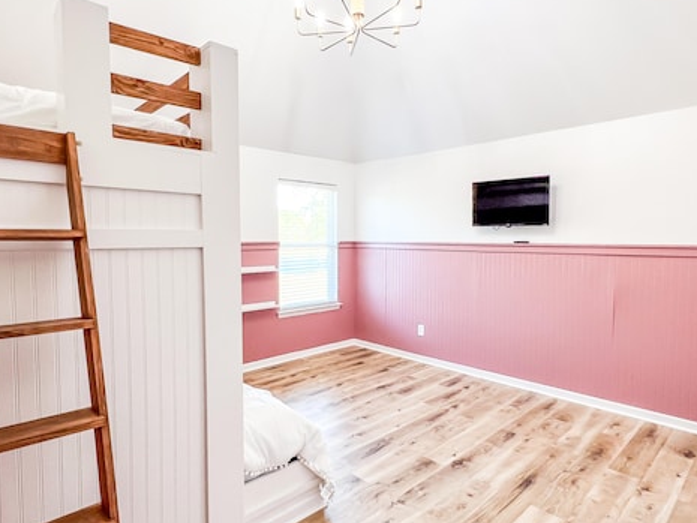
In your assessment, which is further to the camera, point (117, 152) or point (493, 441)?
point (493, 441)

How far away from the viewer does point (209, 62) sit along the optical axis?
1.48 metres

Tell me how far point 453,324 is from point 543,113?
2120 millimetres

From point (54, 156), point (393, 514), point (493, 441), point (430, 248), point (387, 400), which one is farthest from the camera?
point (430, 248)

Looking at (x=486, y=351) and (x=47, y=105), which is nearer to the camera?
(x=47, y=105)

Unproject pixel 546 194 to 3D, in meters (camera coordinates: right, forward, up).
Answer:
(1.67, 3.52, 0.57)

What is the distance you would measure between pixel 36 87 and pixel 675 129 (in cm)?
436

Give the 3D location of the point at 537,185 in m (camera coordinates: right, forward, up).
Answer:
(1.61, 3.56, 0.65)

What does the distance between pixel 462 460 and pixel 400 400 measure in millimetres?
957

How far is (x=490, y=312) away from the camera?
3999 millimetres

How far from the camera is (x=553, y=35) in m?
2.87

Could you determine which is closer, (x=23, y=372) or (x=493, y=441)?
(x=23, y=372)

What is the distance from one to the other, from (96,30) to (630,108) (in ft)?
11.3

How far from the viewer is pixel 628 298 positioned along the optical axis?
325 cm

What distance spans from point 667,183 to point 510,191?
3.64ft

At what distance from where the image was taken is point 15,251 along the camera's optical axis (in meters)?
1.16

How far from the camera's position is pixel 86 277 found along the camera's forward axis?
113 centimetres

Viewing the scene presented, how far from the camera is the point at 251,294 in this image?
166 inches

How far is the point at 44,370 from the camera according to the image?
122 centimetres

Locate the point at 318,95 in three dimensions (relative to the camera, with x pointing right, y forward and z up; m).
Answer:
(-0.28, 3.88, 1.56)

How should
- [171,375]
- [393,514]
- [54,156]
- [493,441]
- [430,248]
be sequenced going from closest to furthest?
[54,156] < [171,375] < [393,514] < [493,441] < [430,248]

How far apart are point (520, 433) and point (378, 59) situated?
10.4 feet

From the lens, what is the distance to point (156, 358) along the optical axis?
1432 millimetres
